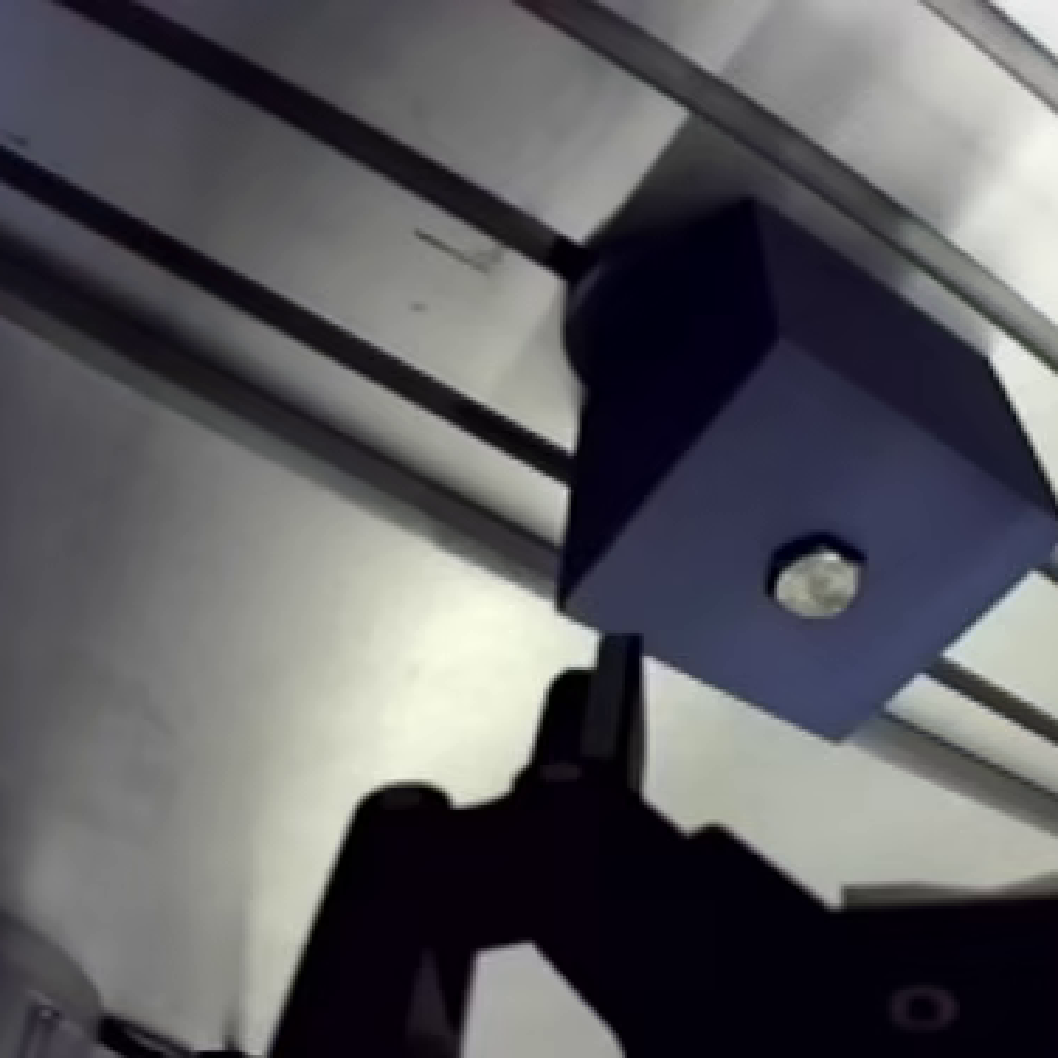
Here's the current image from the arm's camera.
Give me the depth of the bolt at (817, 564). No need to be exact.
21 centimetres
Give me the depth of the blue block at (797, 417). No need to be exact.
19 centimetres
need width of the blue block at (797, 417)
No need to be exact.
11 centimetres
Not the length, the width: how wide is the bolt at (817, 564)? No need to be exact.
2 centimetres
